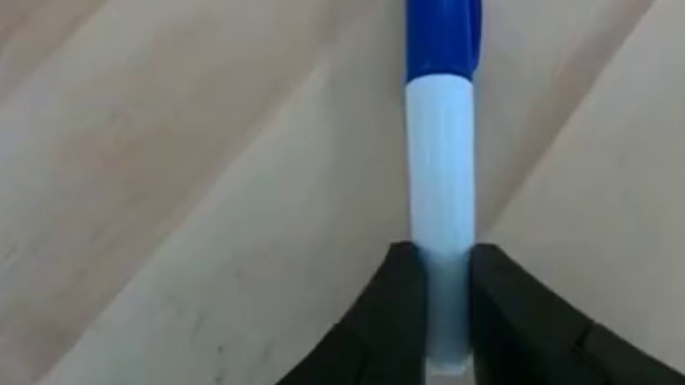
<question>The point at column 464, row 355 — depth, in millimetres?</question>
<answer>In camera coordinates, the point at column 464, row 355 has a depth of 99 mm.</answer>
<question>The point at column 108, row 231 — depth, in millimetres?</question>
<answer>In camera coordinates, the point at column 108, row 231 has a depth of 111 mm.</answer>
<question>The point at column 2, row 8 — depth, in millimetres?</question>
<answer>In camera coordinates, the point at column 2, row 8 has a depth of 124 mm.</answer>
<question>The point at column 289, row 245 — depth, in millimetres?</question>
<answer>In camera coordinates, the point at column 289, row 245 has a depth of 109 mm.</answer>
